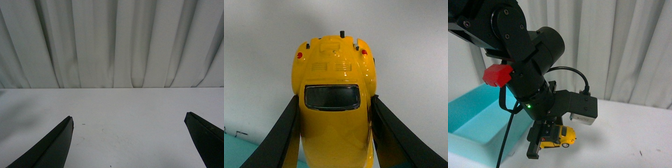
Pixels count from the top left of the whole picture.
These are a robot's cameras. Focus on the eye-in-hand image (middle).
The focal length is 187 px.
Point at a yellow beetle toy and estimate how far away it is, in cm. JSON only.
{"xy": [333, 108], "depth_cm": 8.0}
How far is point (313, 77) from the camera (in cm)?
8.4
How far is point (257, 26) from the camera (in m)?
0.202
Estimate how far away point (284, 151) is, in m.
0.063
